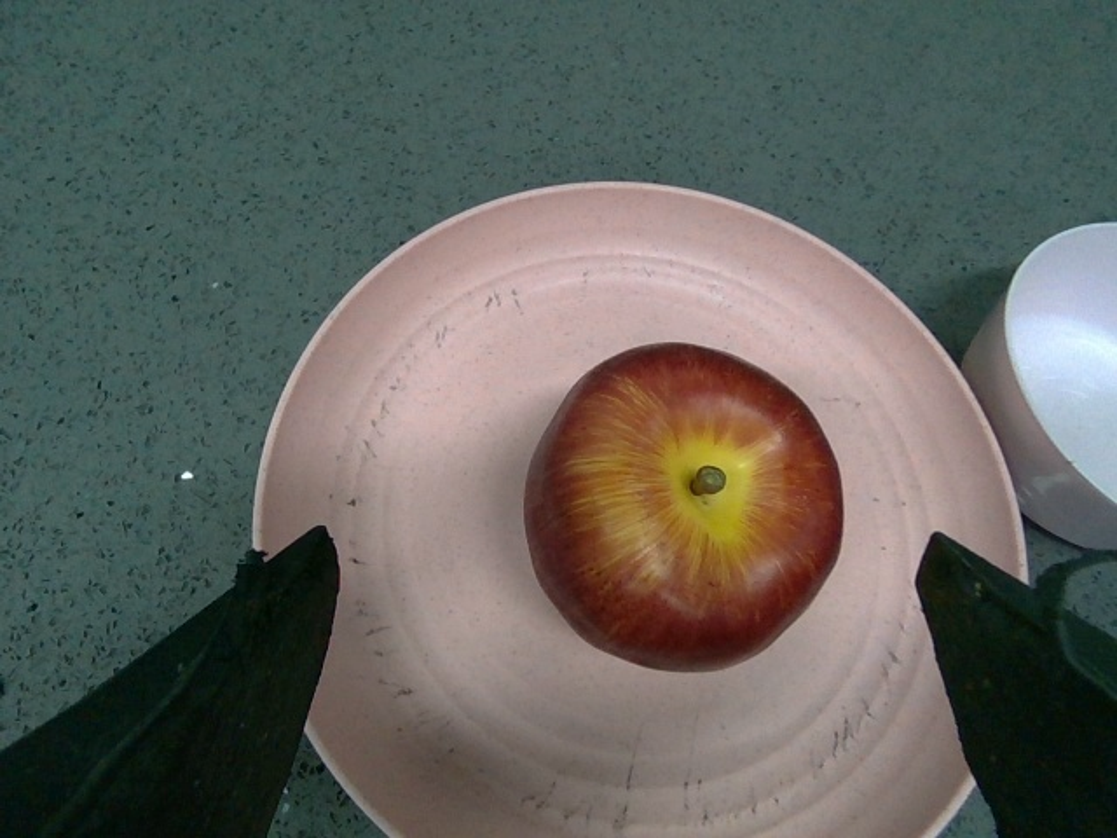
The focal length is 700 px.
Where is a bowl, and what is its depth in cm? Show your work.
Location: (1041, 358)
Opposite edges: (1039, 247), (1039, 524)
Apparent size = 524 - 247 = 277 px
Actual size ~ 9.3 cm
Distance = focal length * actual size / apparent size = 700 * 9.3 / 277 = 23.5 cm
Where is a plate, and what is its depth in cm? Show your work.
Location: (466, 716)
Opposite edges: (255, 510), (1016, 510)
Apparent size = 1016 - 255 = 761 px
Actual size ~ 21.8 cm
Distance = focal length * actual size / apparent size = 700 * 21.8 / 761 = 20.1 cm
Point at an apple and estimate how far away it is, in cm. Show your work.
Location: (685, 487)
Opposite edges: (599, 648), (764, 373)
Apparent size = sqrt((764 - 599)**2 + (648 - 373)**2) = 321 px
Actual size ~ 7.4 cm
Distance = focal length * actual size / apparent size = 700 * 7.4 / 321 = 16.1 cm
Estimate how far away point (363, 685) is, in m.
0.18
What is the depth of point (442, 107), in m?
0.29
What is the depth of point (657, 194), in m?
0.24
